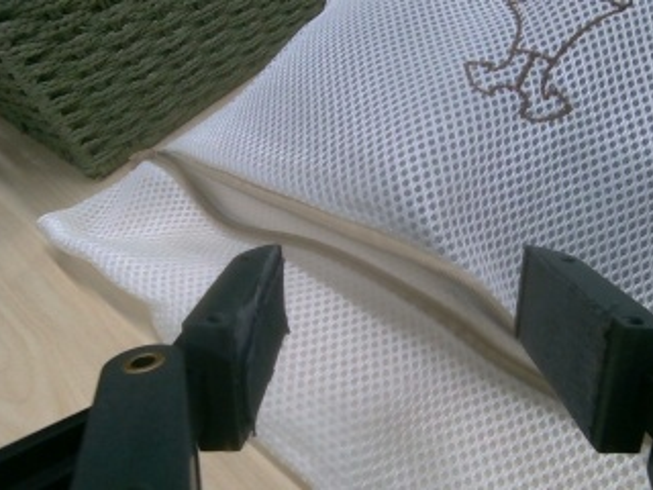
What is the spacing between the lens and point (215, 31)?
0.32 m

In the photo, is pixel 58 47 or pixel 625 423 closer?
pixel 625 423

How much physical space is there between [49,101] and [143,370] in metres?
0.26

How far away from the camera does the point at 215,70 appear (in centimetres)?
32.9

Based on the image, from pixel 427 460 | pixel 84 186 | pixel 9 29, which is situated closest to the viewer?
pixel 427 460

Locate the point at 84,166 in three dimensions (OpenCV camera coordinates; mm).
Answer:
(-153, -50, 293)

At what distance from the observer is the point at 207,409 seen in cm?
7.2

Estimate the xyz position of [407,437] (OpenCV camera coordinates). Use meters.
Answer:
(0.029, 0.070, 0.159)

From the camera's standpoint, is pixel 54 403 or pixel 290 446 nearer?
pixel 290 446

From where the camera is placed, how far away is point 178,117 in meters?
0.32

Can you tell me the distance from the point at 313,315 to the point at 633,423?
13.4 centimetres

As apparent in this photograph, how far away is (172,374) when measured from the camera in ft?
0.21

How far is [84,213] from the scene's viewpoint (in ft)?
0.85

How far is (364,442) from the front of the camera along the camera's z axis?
16.1cm

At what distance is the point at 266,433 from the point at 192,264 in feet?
0.29

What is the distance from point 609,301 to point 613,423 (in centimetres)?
2.0

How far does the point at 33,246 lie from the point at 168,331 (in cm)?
12.1

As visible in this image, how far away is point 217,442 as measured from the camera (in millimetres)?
73

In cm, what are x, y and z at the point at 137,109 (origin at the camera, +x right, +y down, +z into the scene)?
(-12.4, -8.9, 30.1)

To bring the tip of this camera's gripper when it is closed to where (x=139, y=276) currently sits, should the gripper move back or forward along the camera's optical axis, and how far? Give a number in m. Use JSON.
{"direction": "forward", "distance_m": 0.100}

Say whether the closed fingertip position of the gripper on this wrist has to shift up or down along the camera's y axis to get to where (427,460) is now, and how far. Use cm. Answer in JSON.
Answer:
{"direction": "down", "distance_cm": 6.9}

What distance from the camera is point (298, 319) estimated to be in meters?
0.19

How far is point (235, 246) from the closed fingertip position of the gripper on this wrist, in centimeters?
12.9

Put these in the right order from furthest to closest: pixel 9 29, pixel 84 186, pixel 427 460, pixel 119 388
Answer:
pixel 84 186 → pixel 9 29 → pixel 427 460 → pixel 119 388

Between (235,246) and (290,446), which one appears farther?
(235,246)

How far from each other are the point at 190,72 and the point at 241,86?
0.134 feet

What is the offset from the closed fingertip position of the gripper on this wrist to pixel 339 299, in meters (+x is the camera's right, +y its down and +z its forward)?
(-0.012, 0.017, 0.080)
